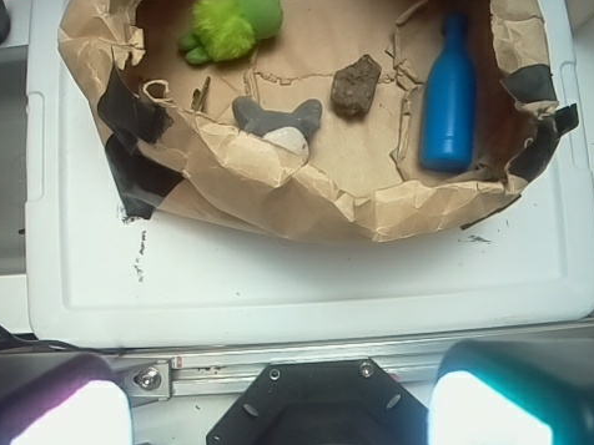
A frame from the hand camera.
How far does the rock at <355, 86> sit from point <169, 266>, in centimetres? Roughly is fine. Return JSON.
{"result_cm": 18}
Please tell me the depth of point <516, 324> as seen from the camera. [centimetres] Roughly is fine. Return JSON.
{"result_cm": 29}
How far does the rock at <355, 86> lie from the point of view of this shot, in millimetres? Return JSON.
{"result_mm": 282}
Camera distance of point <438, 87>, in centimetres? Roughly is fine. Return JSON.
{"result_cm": 28}
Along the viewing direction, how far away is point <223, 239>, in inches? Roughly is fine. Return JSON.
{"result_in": 11}
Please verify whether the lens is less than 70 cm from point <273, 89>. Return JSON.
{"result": true}
